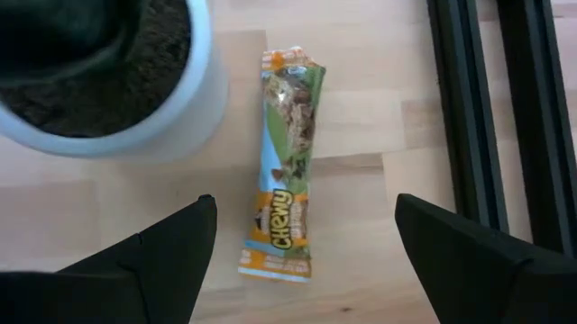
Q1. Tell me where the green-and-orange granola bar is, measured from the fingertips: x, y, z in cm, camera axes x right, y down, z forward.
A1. (-1.2, 0.5, 5.8)

